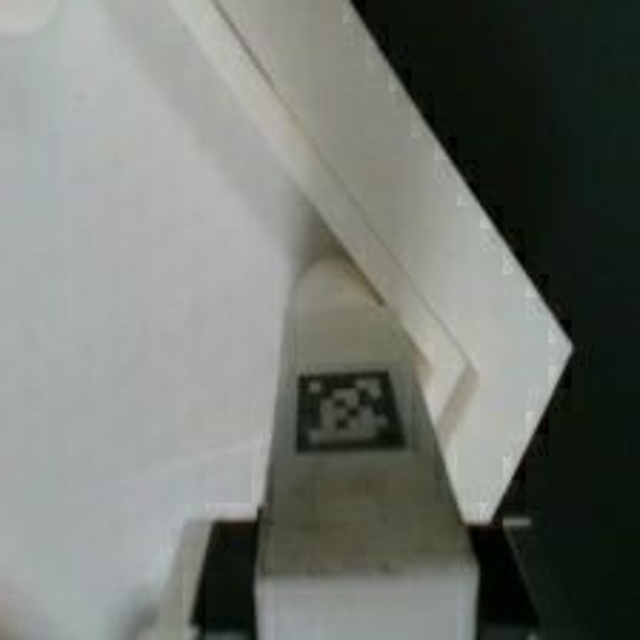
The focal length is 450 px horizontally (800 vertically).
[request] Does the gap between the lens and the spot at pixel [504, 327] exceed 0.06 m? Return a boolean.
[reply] true
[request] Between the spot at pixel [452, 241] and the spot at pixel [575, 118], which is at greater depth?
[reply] spot at pixel [575, 118]
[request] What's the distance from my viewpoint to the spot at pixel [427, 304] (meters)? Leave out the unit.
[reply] 0.123
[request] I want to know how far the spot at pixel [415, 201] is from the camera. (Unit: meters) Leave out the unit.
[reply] 0.118
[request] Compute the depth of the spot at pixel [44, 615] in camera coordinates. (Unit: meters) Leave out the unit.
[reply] 0.157
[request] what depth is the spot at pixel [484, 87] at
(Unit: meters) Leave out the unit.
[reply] 0.141
